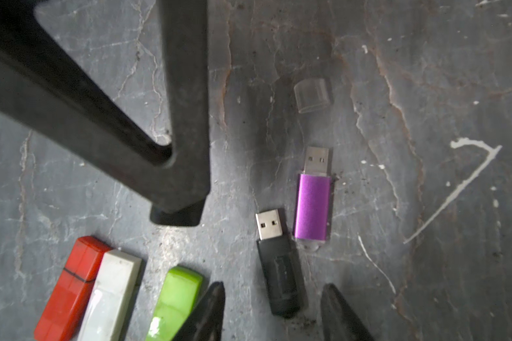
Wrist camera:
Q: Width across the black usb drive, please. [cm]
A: 1.6 cm.
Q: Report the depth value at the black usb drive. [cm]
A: 11.3 cm.
